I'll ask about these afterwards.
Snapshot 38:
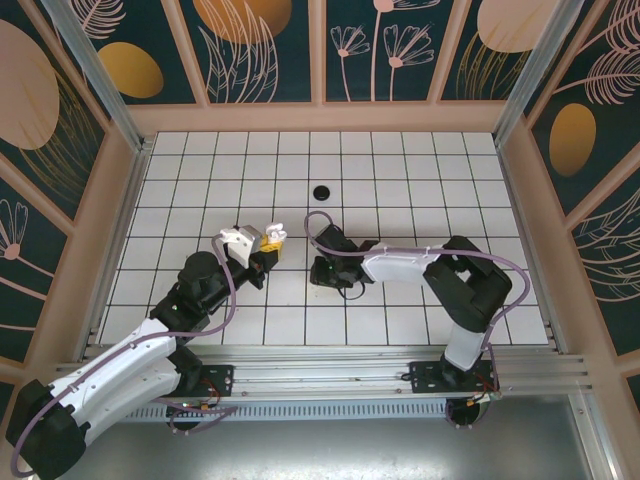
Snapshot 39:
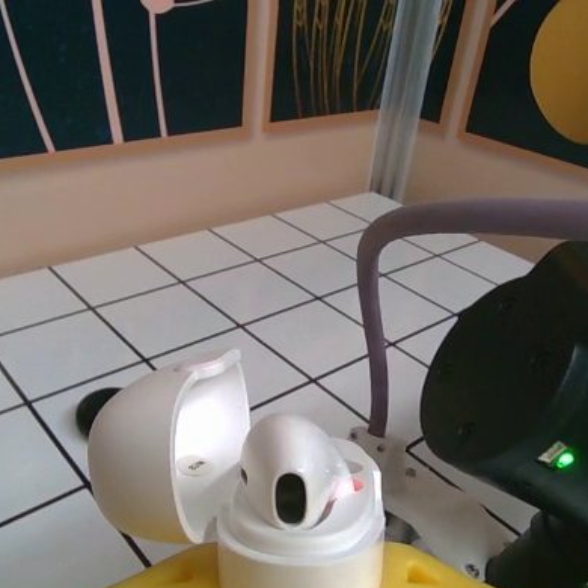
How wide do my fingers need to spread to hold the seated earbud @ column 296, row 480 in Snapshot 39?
around 0.5 inches

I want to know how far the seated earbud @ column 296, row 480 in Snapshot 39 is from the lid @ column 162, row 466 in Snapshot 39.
around 0.6 inches

